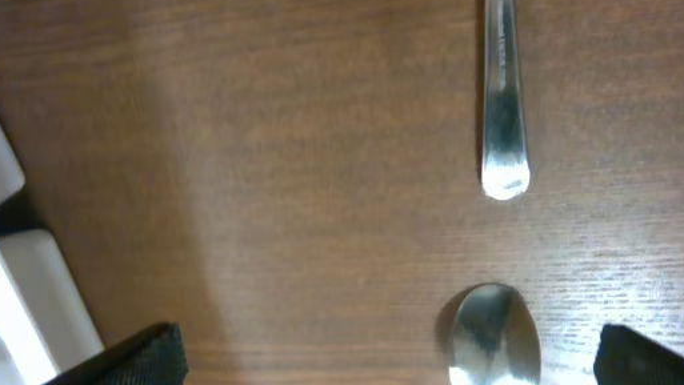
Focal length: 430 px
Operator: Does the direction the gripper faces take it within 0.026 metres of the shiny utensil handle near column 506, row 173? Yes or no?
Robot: No
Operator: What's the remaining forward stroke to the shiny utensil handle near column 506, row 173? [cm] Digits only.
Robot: 9
